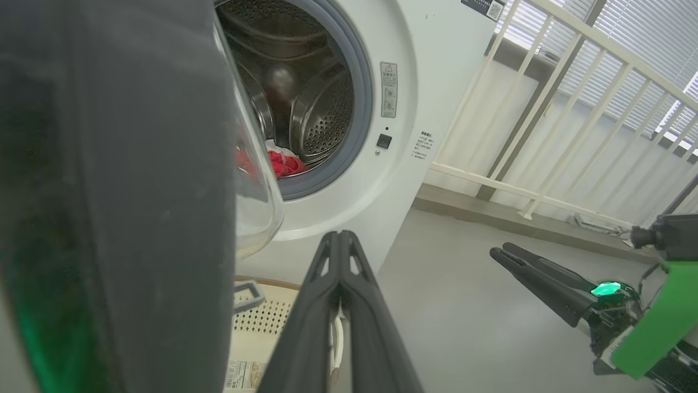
* **camera range to point x=594, y=136 (cm):** 143
* **Euclidean point x=271, y=80–point x=434, y=94 (cm):** 46
* **farther item, point x=434, y=94 vs point x=469, y=174:** point x=469, y=174
* **camera depth of point x=318, y=200 (cm):** 49
* **point x=308, y=203 vs point x=535, y=151 closest:** point x=308, y=203
* **depth of point x=271, y=80 (cm):** 70
